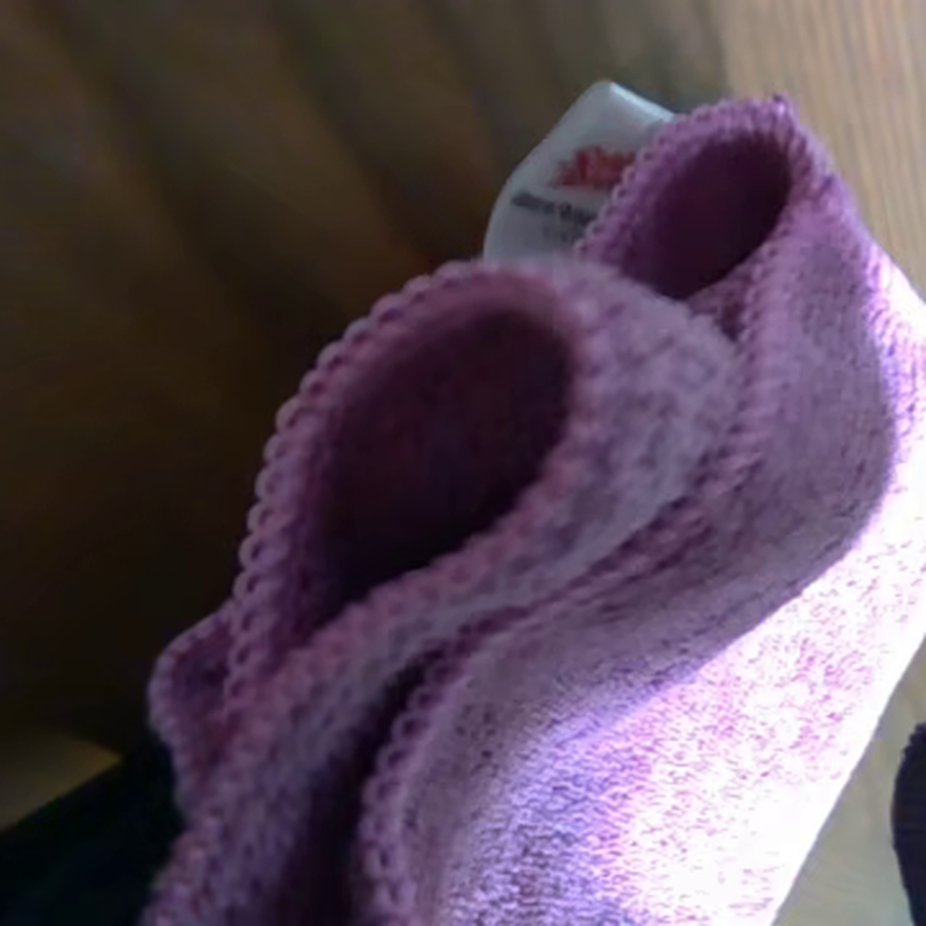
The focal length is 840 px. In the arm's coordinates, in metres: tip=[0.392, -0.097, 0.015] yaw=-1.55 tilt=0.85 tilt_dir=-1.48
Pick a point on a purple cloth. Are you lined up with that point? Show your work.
Purple cloth: pixel (520, 698)
Where the gripper would land if lowered straight down: (546, 756)
Gap right in the picture ≈ -0.008 m
Gap up in the picture ≈ 0.015 m
Picture right, in the arm's axes = (cos(yaw), sin(yaw)) = (cos(-1.55), sin(-1.55)) = (0.021, -1.000)
Picture up, in the arm's axes = (-sin(yaw), cos(yaw)) = (1.000, 0.021)
Move = gap right · picture right + gap up · picture up = -0.008 · (0.021, -1.000) + 0.015 · (1.000, 0.021) = (0.015, 0.008) m
Target = tip + move = (0.392, -0.097) + (0.015, 0.008) = (0.407, -0.089) m
Distance to move = √(0.015² + 0.008²) = 0.017 m
Lined up (within 0.02 m)? 0.017 < 0.02, so yes
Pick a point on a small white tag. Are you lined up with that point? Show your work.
Small white tag: pixel (562, 183)
Where the gripper would land if lowered straight down: (546, 756)
Gap right in the picture ≈ 0.028 m
Gap up in the picture ≈ 0.060 m
Picture right, in the arm's axes = (cos(yaw), sin(yaw)) = (cos(-1.55), sin(-1.55)) = (0.021, -1.000)
Picture up, in the arm's axes = (-sin(yaw), cos(yaw)) = (1.000, 0.021)
Move = gap right · picture right + gap up · picture up = 0.028 · (0.021, -1.000) + 0.060 · (1.000, 0.021) = (0.061, -0.027) m
Target = tip + move = (0.392, -0.097) + (0.061, -0.027) = (0.453, -0.124) m
Distance to move = √(0.061² + (-0.027)²) = 0.067 m
Lined up (within 0.02 m)? 0.067 ≥ 0.02, so no
